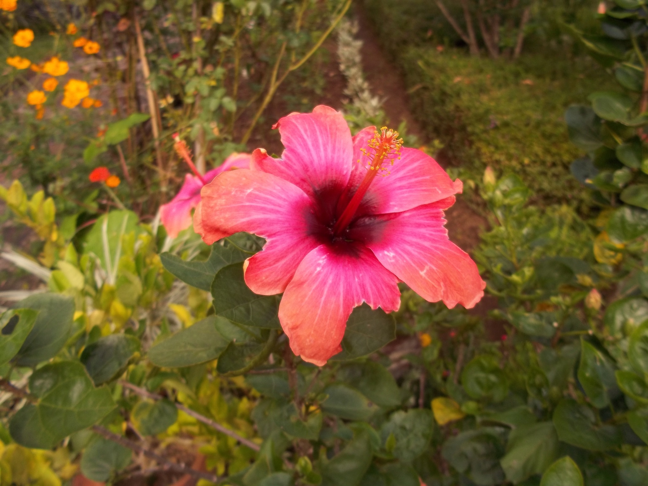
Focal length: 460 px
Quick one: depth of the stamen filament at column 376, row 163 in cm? ~22.1 cm
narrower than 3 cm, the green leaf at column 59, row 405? No
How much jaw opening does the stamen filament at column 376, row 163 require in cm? ~1.2 cm
